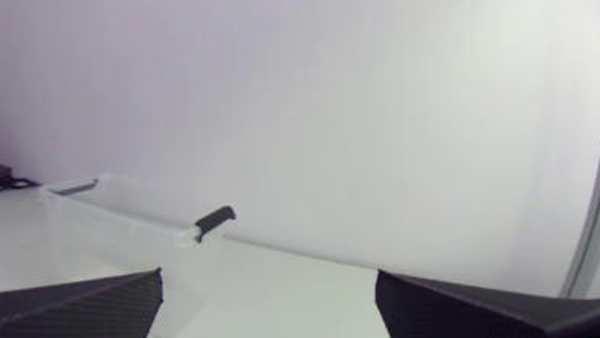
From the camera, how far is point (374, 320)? 22.8 in.
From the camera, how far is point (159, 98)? 32.6 in.
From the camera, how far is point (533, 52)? 27.2 in.
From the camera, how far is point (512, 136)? 28.8 in.
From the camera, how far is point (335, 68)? 30.0 in.
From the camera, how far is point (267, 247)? 33.6 in.
